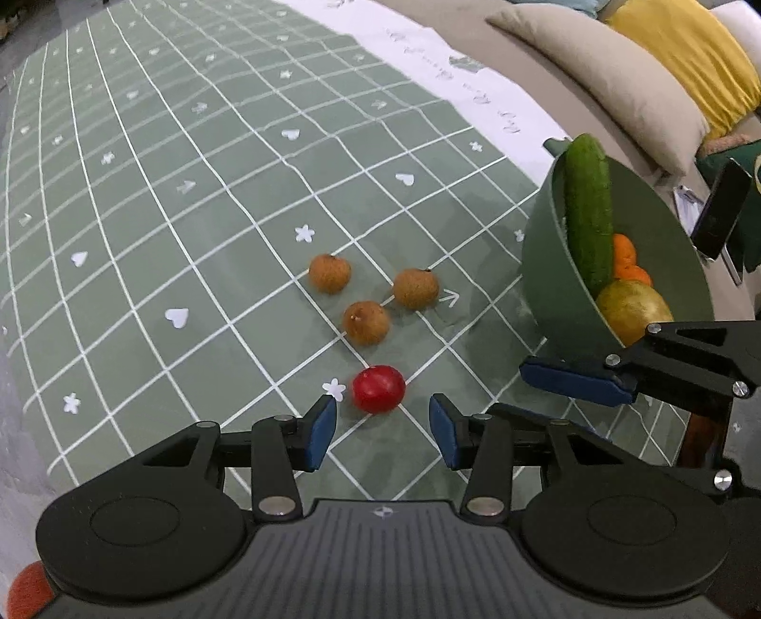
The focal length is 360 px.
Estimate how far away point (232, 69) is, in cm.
29.0
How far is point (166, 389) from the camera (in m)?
0.178
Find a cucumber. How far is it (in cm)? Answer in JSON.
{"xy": [588, 214], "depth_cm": 20.6}
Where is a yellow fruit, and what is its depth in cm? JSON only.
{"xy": [633, 310], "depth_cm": 17.6}
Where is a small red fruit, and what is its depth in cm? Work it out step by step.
Pixel: (378, 388)
Opposite edges: (351, 394), (406, 385)
Size in the image = √((406 - 351)² + (394 - 385)²) = 56 px
True size ≈ 3.1 cm
Distance from the camera = focal length × true size / size in the image = 360 × 3.1 / 56 = 19.9 cm
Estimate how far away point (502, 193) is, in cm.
29.4
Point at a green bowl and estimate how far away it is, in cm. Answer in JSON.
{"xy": [552, 267], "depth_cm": 18.8}
